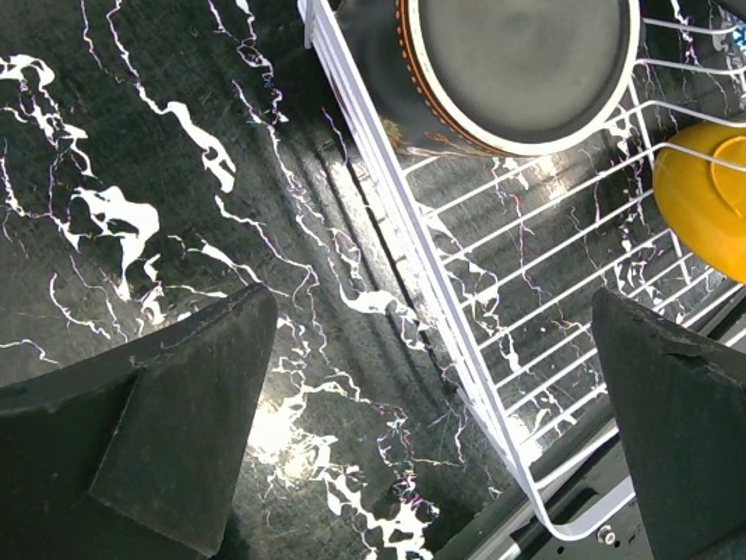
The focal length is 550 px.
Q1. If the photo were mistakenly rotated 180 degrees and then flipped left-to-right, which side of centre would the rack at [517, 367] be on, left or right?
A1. Right

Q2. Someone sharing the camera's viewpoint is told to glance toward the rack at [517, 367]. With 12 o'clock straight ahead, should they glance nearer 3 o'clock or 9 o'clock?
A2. 3 o'clock

